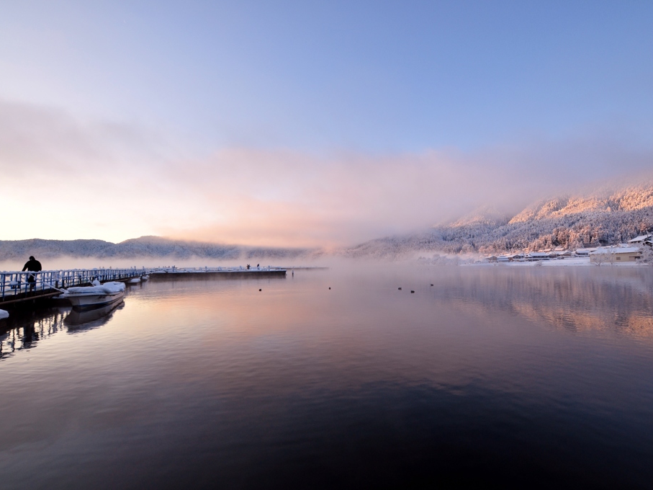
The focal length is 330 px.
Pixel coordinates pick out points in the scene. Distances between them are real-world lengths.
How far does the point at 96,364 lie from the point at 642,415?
63.3 ft

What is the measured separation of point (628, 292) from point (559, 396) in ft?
126

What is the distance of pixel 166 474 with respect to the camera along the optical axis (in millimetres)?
6795

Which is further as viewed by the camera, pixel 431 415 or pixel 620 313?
pixel 620 313

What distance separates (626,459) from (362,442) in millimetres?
5648

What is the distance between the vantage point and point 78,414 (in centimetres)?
971

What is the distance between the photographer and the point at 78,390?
11.6 m

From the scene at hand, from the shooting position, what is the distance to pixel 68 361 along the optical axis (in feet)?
49.1

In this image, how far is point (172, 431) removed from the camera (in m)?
8.58

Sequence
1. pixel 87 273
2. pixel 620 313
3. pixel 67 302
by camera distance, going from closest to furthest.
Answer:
pixel 620 313
pixel 67 302
pixel 87 273

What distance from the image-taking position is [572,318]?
23.1 m

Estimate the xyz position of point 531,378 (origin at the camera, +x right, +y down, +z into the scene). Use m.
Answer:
(7.54, 4.90, 11.86)

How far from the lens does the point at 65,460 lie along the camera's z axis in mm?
7409

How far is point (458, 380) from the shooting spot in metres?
11.9

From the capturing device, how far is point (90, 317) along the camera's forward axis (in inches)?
1073

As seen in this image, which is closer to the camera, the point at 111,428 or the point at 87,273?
the point at 111,428

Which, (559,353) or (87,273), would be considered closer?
(559,353)

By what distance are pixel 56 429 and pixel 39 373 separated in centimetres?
600

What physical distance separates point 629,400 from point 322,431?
9.51m

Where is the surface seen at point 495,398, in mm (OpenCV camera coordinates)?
(5332, 4812, 10215)

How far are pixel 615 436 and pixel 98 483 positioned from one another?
1143 centimetres

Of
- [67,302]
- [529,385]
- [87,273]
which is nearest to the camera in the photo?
[529,385]

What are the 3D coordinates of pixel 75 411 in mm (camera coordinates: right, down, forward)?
(-7159, 4780, 9905)
